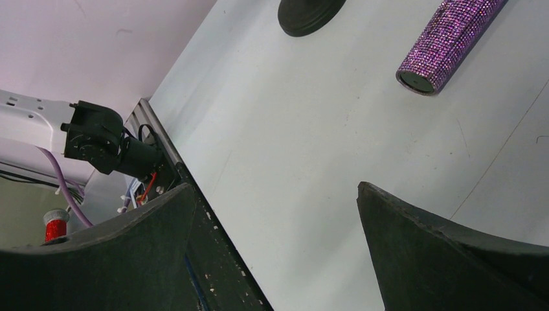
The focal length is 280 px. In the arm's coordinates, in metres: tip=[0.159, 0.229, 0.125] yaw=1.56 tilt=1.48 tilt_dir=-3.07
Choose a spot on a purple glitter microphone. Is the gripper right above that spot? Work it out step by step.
Purple glitter microphone: at (462, 19)
Spot straight below the gripper: (365, 236)
Gap right in the image ~ 0.118 m
Gap up in the image ~ 0.132 m
Image right, in the arm's axes = (cos(yaw), sin(yaw)) = (cos(1.56), sin(1.56)) = (0.011, 1.000)
Image up, in the arm's axes = (-sin(yaw), cos(yaw)) = (-1.000, 0.011)
Move = gap right * image right + gap up * image up = 0.118 * (0.011, 1.000) + 0.132 * (-1.000, 0.011) = (-0.131, 0.119) m
New position = tip + move = (0.159, 0.229) + (-0.131, 0.119) = (0.028, 0.348) m
Length of the move = sqrt((-0.131)**2 + 0.119**2) = 0.177 m
Lined up (within 0.02 m)? 0.177 >= 0.02, so no
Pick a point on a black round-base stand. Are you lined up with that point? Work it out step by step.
Black round-base stand: at (303, 14)
Spot straight below the gripper: (365, 236)
Gap right in the image ~ -0.023 m
Gap up in the image ~ 0.300 m
Image right, in the arm's axes = (cos(yaw), sin(yaw)) = (cos(1.56), sin(1.56)) = (0.011, 1.000)
Image up, in the arm's axes = (-sin(yaw), cos(yaw)) = (-1.000, 0.011)
Move = gap right * image right + gap up * image up = -0.023 * (0.011, 1.000) + 0.300 * (-1.000, 0.011) = (-0.300, -0.020) m
New position = tip + move = (0.159, 0.229) + (-0.300, -0.020) = (-0.141, 0.209) m
Length of the move = sqrt((-0.300)**2 + (-0.020)**2) = 0.301 m
Lined up (within 0.02 m)? 0.301 >= 0.02, so no
